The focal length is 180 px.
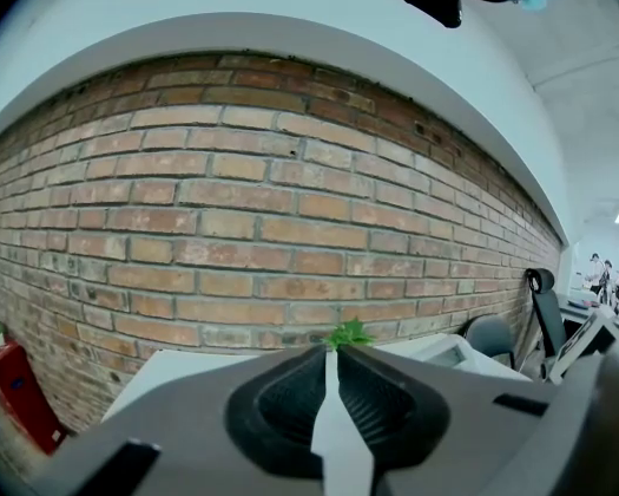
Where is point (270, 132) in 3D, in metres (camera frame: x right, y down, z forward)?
(-0.084, -0.238, 0.337)

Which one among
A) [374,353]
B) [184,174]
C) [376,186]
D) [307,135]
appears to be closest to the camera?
[374,353]

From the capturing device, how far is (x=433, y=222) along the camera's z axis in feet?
1.389

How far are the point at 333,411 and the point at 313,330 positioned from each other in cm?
17.5

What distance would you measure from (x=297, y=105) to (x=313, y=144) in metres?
0.103

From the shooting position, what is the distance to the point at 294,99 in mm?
340

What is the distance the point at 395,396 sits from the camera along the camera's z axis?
53mm

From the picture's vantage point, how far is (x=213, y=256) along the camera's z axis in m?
0.326

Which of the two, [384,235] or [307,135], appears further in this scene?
[384,235]

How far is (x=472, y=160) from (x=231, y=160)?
0.754 metres

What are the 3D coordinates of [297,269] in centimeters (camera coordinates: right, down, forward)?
(-2.4, 4.4, 35.7)

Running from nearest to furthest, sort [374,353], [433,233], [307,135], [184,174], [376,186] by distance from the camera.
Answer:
[374,353] → [184,174] → [307,135] → [376,186] → [433,233]

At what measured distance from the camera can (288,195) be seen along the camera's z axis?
0.349 meters

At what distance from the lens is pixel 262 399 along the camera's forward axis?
52 mm

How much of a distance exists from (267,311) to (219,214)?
0.693 ft

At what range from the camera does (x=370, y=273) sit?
389 millimetres

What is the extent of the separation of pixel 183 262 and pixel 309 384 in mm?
342

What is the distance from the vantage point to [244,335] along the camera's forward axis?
34.0 centimetres

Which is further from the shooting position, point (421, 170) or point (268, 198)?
point (421, 170)

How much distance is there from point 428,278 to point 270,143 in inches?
20.28

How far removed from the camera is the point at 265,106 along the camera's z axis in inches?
13.02

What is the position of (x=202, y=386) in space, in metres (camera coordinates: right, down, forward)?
(-0.044, 0.054, 0.054)

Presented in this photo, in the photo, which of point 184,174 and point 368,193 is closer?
point 184,174
